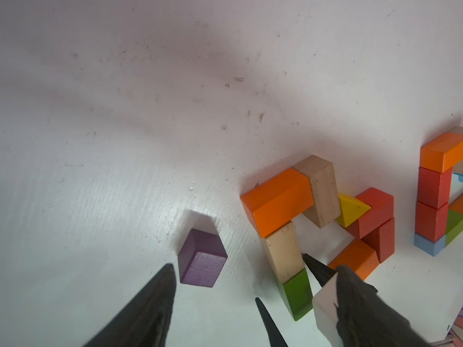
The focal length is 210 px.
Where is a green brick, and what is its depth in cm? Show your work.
Pixel: (296, 289)
Edge pixels: (283, 301), (311, 290)
Apparent span = sqrt((311 - 283)^2 + (301 - 290)^2) = 30 px
True span ≈ 3.3 cm
Depth = focal length * true span / apparent span = 210 * 3.3 / 30 = 23.1 cm
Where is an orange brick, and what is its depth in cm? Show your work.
Pixel: (281, 197)
Edge pixels: (267, 181), (291, 218)
Apparent span = sqrt((291 - 267)^2 + (218 - 181)^2) = 44 px
True span ≈ 3.8 cm
Depth = focal length * true span / apparent span = 210 * 3.8 / 44 = 18.1 cm
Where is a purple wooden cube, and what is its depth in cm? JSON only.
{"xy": [203, 255], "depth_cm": 16.1}
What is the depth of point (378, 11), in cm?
20.6
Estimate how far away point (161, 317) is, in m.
0.083
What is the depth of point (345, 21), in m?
0.193
